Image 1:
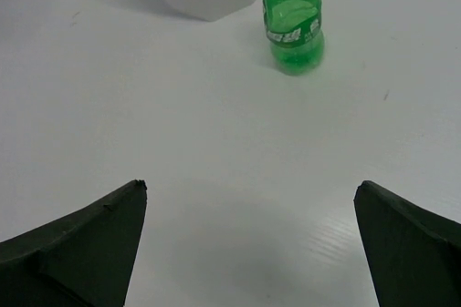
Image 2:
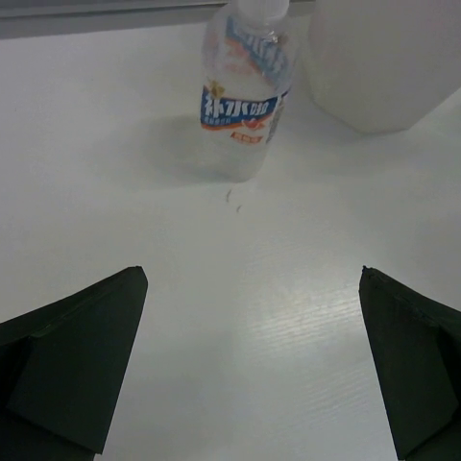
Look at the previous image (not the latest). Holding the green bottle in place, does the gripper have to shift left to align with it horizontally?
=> no
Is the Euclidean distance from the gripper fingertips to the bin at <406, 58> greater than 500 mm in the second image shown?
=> no
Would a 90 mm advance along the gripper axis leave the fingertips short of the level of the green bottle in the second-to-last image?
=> yes
